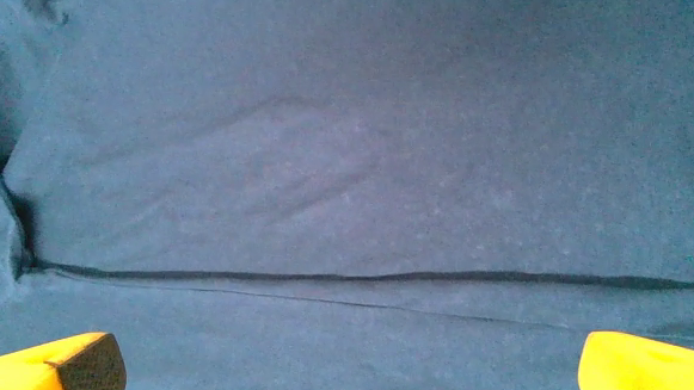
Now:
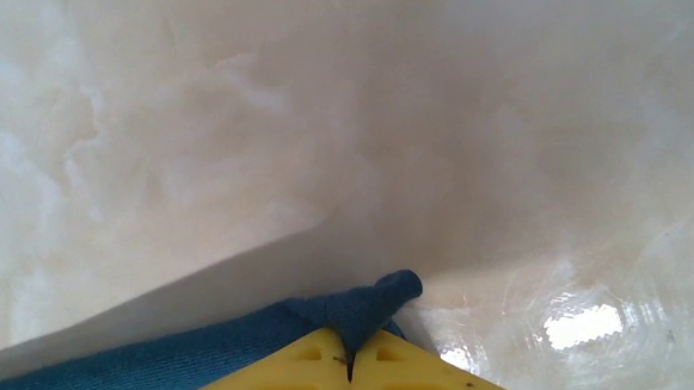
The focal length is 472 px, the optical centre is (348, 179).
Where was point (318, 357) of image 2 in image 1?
on the gripper
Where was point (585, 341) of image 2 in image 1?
out of view
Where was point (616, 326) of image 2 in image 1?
out of view
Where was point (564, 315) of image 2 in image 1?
out of view
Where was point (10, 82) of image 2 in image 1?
out of view
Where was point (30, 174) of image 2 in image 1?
out of view
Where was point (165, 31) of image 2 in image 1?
out of view
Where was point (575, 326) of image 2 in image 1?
out of view
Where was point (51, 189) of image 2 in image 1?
out of view
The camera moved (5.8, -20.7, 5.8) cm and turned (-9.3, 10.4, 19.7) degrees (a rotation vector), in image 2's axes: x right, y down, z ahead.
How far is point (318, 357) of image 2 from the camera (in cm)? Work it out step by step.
Match in image 1: it moves with the camera, so can't triangulate
Depth ≈ 8.1 cm
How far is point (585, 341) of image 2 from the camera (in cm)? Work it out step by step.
Match in image 1: out of view, so can't triangulate
Depth ≈ 10.5 cm
